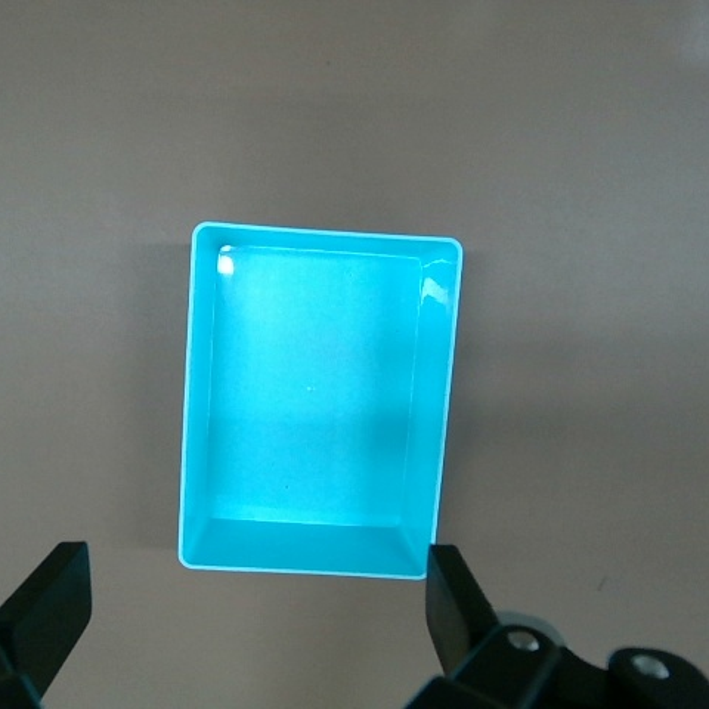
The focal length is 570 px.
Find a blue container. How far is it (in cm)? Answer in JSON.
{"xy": [321, 331], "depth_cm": 61.9}
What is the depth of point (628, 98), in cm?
60.1
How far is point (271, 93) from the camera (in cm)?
59.1
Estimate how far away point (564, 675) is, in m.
0.10
